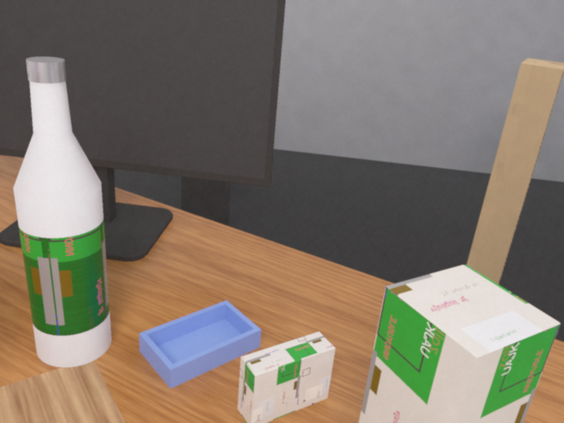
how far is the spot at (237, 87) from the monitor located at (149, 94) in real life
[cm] 12.3 cm.
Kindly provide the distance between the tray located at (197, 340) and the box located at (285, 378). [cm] 14.6 cm.
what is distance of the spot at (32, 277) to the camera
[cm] 49.1 cm.
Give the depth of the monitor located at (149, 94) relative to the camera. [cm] 70.4 cm.
